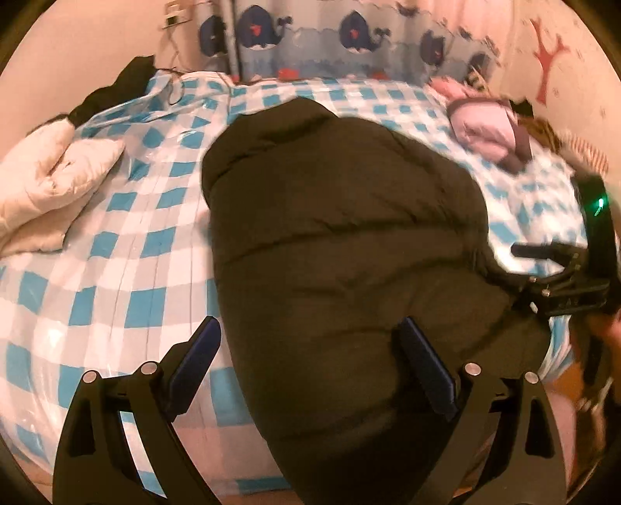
From the viewpoint, the spot at pixel (x=452, y=134) is farther than the spot at pixel (x=225, y=427) by approximately 47 cm.
The straight-line distance between the spot at pixel (x=159, y=279) and the spot at pixel (x=452, y=134) is 87 cm.
The camera sees the spot at pixel (x=263, y=59) at a depth of 77 cm.
Measured from the camera, the farther of the spot at pixel (x=499, y=149) and the spot at pixel (x=159, y=279) is the spot at pixel (x=499, y=149).
In camera coordinates, the spot at pixel (x=460, y=363) has a depth of 7 cm.
Measured from the camera, the spot at pixel (x=491, y=185) is 43 cm away.
The straight-line distance between the spot at pixel (x=225, y=427) and the spot at pixel (x=491, y=185) is 66 cm.
